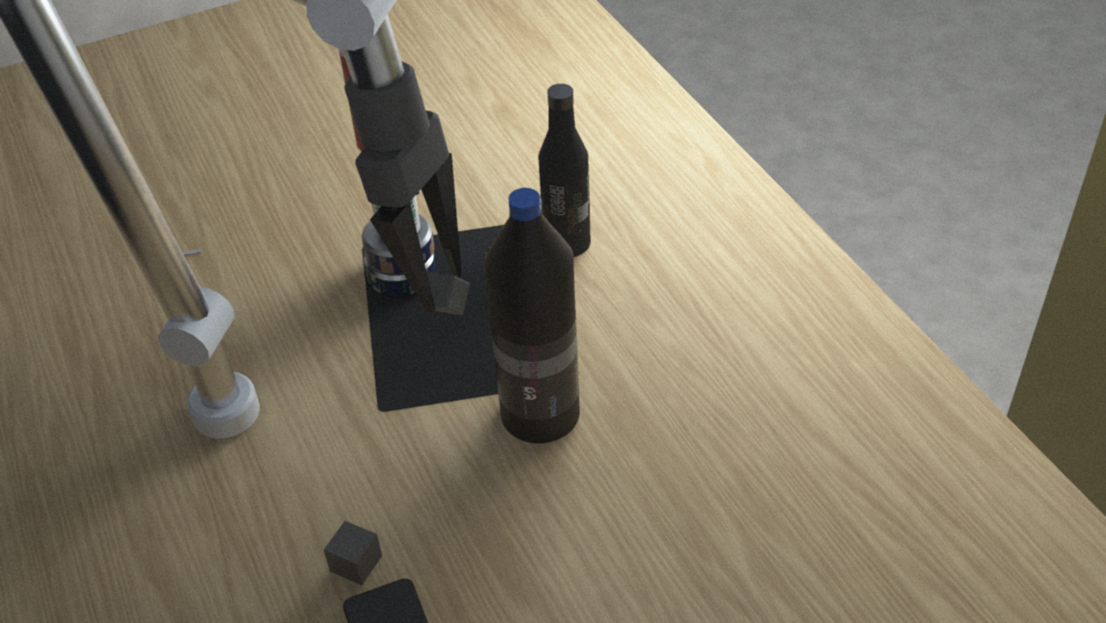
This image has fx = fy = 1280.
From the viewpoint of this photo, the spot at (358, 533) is 1.27 m away.
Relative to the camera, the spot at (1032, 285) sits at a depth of 2.86 m.
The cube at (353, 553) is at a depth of 1.26 m.
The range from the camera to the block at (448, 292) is 1.18 m.
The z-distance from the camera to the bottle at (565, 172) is 1.50 m.
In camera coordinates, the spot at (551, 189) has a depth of 1.52 m.
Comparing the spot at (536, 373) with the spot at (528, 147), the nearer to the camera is the spot at (536, 373).
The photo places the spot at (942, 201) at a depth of 3.07 m.
